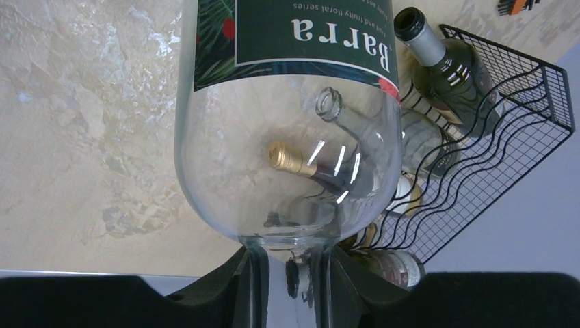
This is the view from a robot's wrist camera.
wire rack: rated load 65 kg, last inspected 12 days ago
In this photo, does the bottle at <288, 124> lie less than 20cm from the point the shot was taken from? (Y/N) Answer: Y
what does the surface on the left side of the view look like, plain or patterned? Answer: It has a mottled, stone-like pattern in beige and grey tones.
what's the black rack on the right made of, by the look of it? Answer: Black metal wire
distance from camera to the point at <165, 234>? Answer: Approximately 39.4cm.
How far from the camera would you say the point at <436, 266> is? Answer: It's 60.3cm away.
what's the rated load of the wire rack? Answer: The wire rack is rated for 65 kg.
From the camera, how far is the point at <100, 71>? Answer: Maybe 23.6cm.
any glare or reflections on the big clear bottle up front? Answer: Yes, there are light reflections on the clear glass, mostly around its curved lower part.
